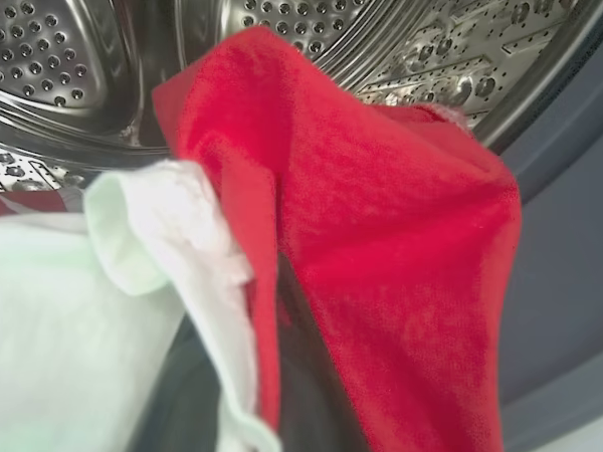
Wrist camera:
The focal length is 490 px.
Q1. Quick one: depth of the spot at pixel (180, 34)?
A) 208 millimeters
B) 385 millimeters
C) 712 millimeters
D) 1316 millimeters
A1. B)

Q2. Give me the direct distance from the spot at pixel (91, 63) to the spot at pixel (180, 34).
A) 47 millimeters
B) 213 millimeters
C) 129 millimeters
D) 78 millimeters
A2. D)

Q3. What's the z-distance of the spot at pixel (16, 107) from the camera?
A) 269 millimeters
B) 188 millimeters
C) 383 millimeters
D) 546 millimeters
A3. C)

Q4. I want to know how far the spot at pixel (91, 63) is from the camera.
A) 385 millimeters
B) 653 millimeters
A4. A)

